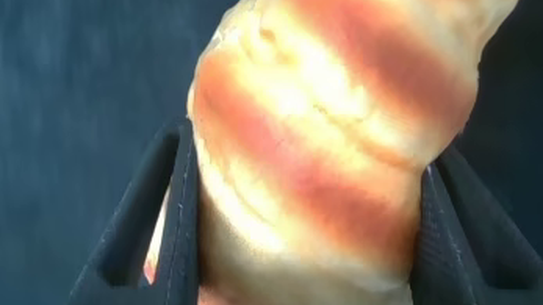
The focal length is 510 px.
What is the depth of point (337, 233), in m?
0.091
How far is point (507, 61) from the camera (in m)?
0.127
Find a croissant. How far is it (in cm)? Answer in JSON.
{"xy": [330, 99], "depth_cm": 8.6}
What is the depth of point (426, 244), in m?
0.093
